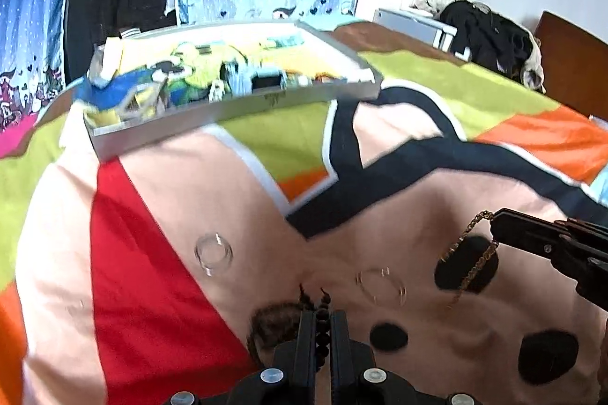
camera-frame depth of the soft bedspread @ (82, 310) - 6.4in
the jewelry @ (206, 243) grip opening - 1.2in
